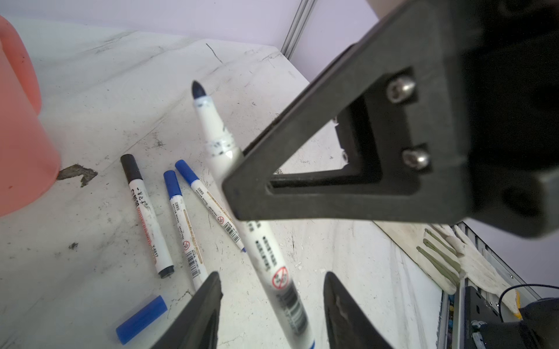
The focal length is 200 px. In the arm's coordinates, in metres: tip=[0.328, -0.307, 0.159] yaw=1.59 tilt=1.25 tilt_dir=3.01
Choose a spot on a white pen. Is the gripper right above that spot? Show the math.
White pen: at (224, 151)
Spot straight below the gripper: (272, 285)
Error right in the picture: about -0.037 m
Error up in the picture: about 0.029 m
Picture right, in the arm's axes = (cos(yaw), sin(yaw)) = (cos(1.59), sin(1.59)) = (-0.019, 1.000)
Picture up, in the arm's axes = (-sin(yaw), cos(yaw)) = (-1.000, -0.019)
Move = error right * picture right + error up * picture up = -0.037 * (-0.019, 1.000) + 0.029 * (-1.000, -0.019) = (-0.028, -0.038) m
Target = tip + move = (0.328, -0.307) + (-0.028, -0.038) = (0.300, -0.345) m
Length of the move = sqrt((-0.028)^2 + (-0.038)^2) = 0.047 m
Lined up (within 0.02 m)? 0.047 >= 0.02, so no
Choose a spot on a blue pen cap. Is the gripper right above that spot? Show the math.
Blue pen cap: at (173, 189)
Spot straight below the gripper: (272, 285)
Error right in the picture: about -0.074 m
Error up in the picture: about 0.117 m
Picture right, in the arm's axes = (cos(yaw), sin(yaw)) = (cos(1.59), sin(1.59)) = (-0.019, 1.000)
Picture up, in the arm's axes = (-sin(yaw), cos(yaw)) = (-1.000, -0.019)
Move = error right * picture right + error up * picture up = -0.074 * (-0.019, 1.000) + 0.117 * (-1.000, -0.019) = (-0.116, -0.076) m
Target = tip + move = (0.328, -0.307) + (-0.116, -0.076) = (0.212, -0.383) m
Length of the move = sqrt((-0.116)^2 + (-0.076)^2) = 0.139 m
Lined up (within 0.02 m)? 0.139 >= 0.02, so no
